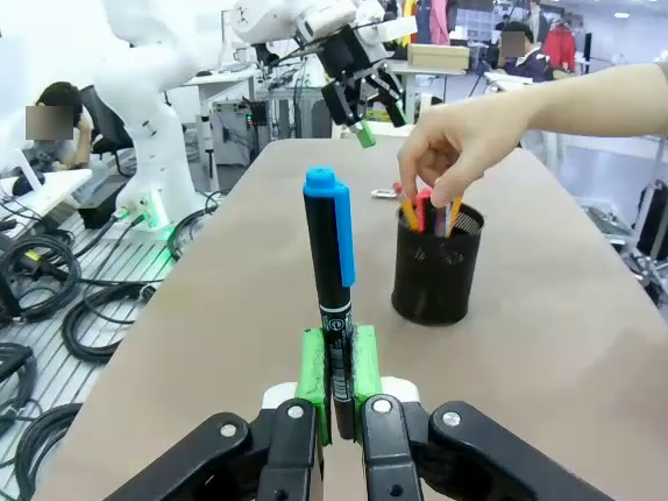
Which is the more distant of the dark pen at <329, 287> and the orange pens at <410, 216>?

orange pens

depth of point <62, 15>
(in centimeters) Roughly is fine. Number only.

120

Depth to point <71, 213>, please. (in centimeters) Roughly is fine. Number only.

96

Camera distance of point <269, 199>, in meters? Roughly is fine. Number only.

0.65

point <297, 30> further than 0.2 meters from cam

yes

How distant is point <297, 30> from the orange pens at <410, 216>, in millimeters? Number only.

349

